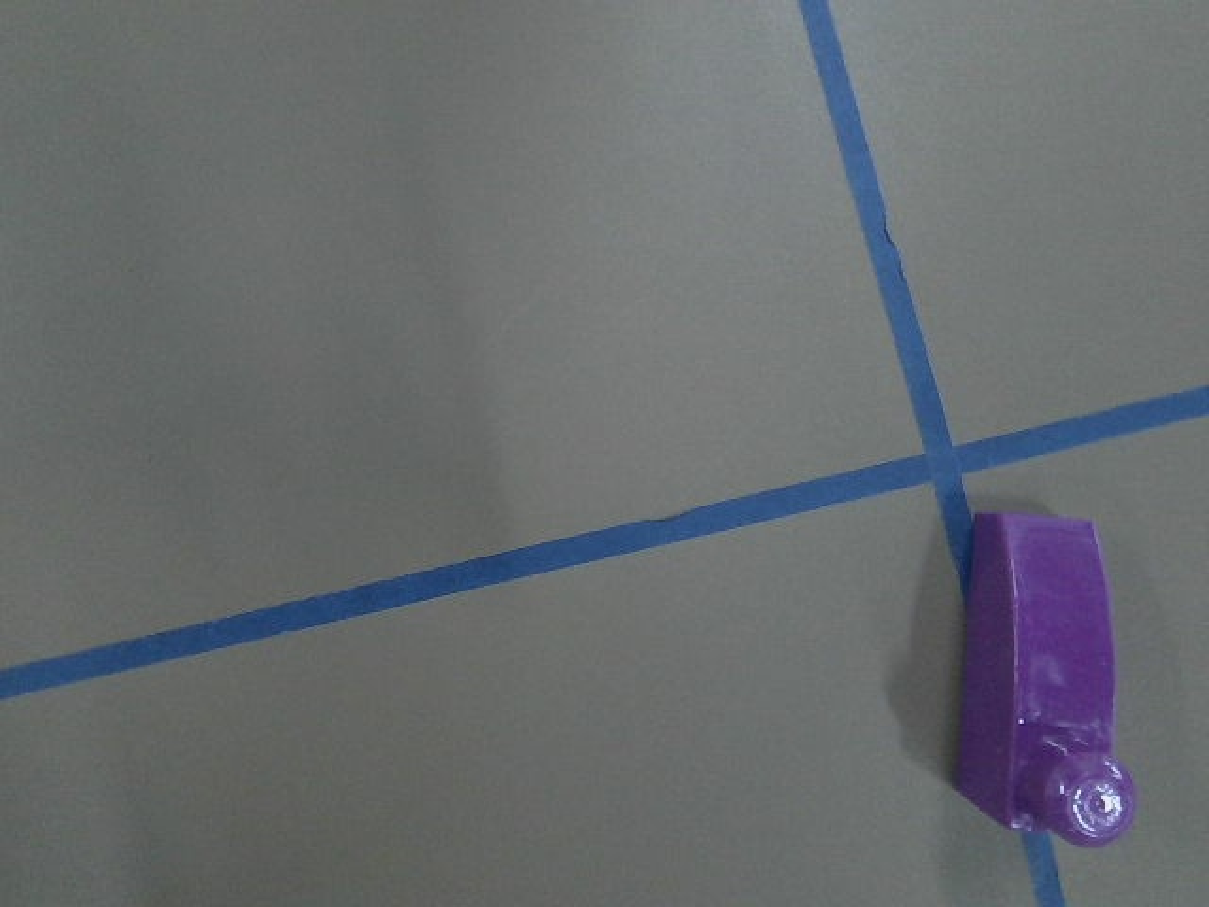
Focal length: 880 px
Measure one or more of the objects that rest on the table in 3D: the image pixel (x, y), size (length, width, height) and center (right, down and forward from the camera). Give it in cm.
- purple plastic block: [1036, 737], [9.1, 3.4, 5.1], [13.5, 6.6, 27.2] cm

